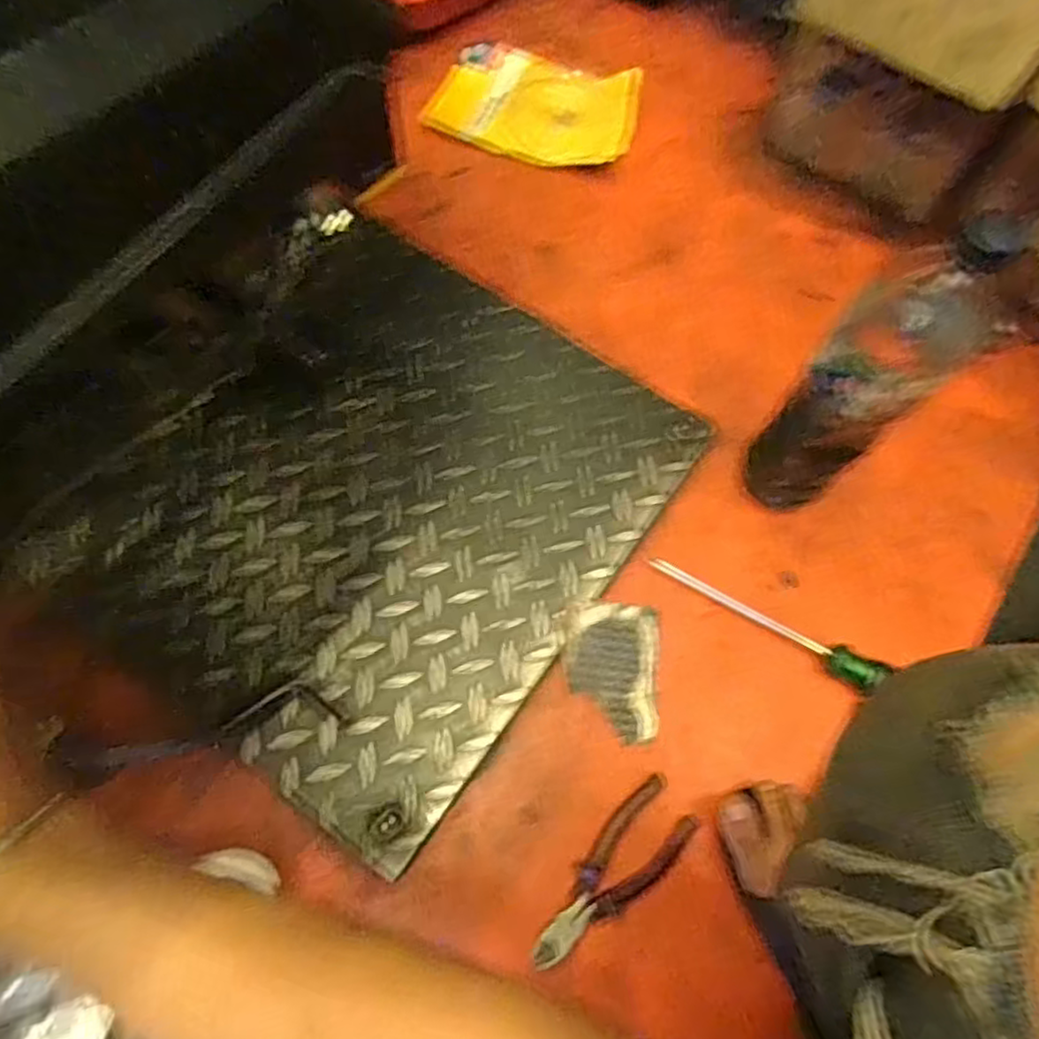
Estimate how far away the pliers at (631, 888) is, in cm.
51.4
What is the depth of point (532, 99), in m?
0.831
